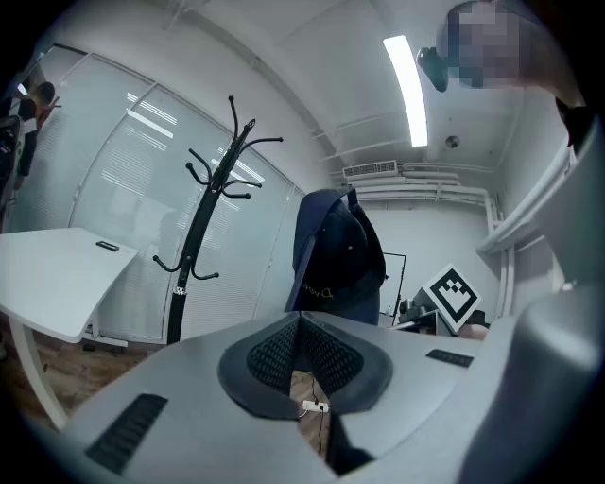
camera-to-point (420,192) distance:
165 cm.
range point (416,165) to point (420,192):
41 cm.
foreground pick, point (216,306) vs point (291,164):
Point (216,306).
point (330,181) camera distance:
249 cm.
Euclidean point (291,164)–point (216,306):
195 cm.
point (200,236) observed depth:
38 cm.
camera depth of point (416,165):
162 cm.
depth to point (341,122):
165 cm.
